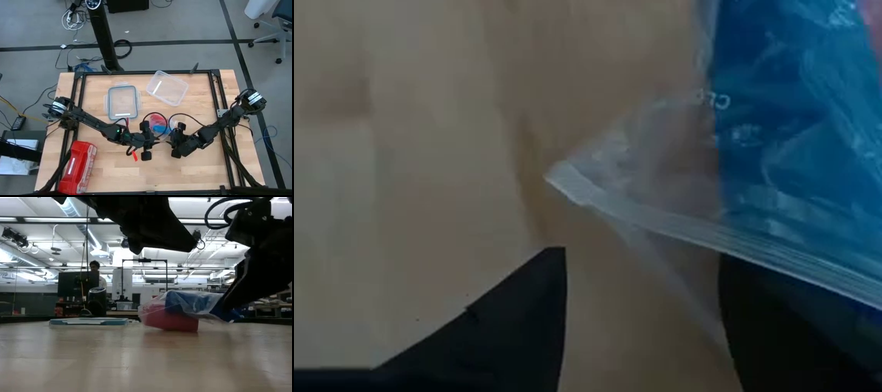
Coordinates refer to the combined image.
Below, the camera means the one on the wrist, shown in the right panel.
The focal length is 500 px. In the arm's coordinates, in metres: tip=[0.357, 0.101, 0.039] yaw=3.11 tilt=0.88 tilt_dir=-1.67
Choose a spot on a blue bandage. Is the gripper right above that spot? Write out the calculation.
Blue bandage: at (808, 101)
Going straight down, the gripper lands at: (620, 315)
Offset right in the picture: about 0.035 m
Offset up in the picture: about 0.033 m
Picture right, in the arm's axes = (cos(yaw), sin(yaw)) = (cos(3.11), sin(3.11)) = (-1.000, 0.032)
Picture up, in the arm's axes = (-sin(yaw), cos(yaw)) = (-0.032, -1.000)
Move = offset right * picture right + offset up * picture up = 0.035 * (-1.000, 0.032) + 0.033 * (-0.032, -1.000) = (-0.036, -0.032) m
Goal = tip + move = (0.357, 0.101) + (-0.036, -0.032) = (0.321, 0.069) m
Distance to move = sqrt((-0.036)^2 + (-0.032)^2) = 0.048 m
Lined up (within 0.02 m)? 0.048 >= 0.02, so no
